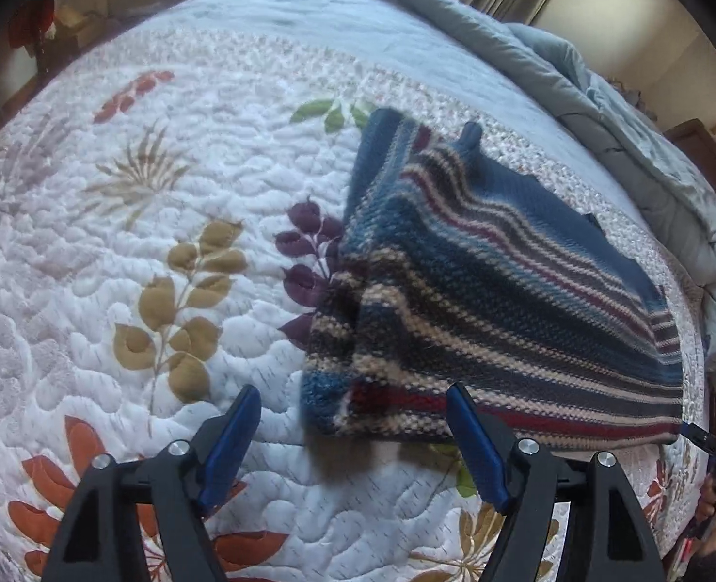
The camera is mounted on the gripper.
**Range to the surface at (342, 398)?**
That's 11.8 cm.

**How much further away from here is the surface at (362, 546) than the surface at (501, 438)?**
The surface at (362, 546) is farther by 2.9 cm.

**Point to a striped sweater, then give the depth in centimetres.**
(494, 288), 15.7 cm

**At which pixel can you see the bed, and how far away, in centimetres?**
(111, 250), 12.0 cm

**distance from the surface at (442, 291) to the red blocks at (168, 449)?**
I can't spot any red blocks.

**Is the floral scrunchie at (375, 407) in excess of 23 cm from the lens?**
I can't spot any floral scrunchie.

